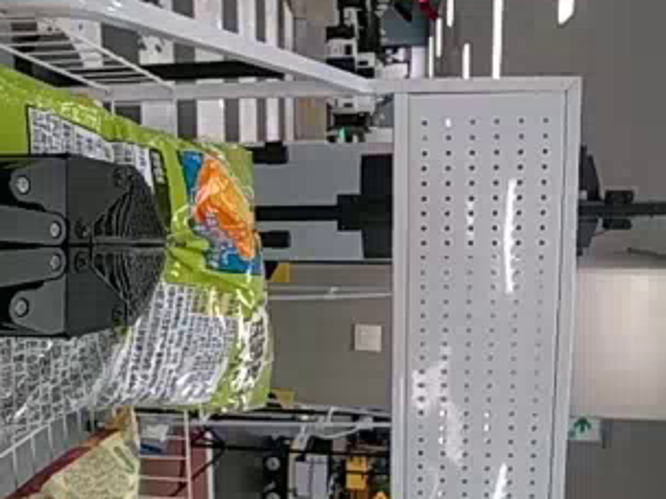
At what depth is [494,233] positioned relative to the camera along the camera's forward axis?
52.7cm

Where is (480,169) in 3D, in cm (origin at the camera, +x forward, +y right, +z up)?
(52.6, 16.3, 8.9)

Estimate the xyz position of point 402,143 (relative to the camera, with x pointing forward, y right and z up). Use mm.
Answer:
(534, 77, 120)

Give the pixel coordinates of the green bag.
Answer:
(189, 340)

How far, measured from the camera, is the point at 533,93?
516 mm

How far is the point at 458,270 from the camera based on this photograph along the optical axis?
530mm

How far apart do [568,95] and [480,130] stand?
100 millimetres

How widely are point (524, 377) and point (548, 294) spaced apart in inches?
3.78

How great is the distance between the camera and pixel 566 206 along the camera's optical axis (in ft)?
1.70

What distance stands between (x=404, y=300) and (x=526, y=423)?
0.19 m

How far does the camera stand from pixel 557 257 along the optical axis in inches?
20.46

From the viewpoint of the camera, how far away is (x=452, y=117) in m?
0.53

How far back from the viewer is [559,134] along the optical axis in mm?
517

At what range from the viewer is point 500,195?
1.722ft

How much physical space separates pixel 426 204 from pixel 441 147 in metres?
0.07
